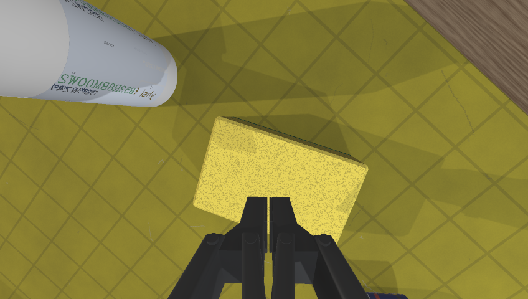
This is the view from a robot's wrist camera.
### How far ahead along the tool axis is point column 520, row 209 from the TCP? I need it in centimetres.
About 4.1 cm along the axis.

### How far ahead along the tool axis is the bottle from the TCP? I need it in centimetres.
About 2.4 cm along the axis.

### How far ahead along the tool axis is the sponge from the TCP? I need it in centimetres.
About 3.5 cm along the axis.

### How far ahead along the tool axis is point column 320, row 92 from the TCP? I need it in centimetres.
About 8.9 cm along the axis.

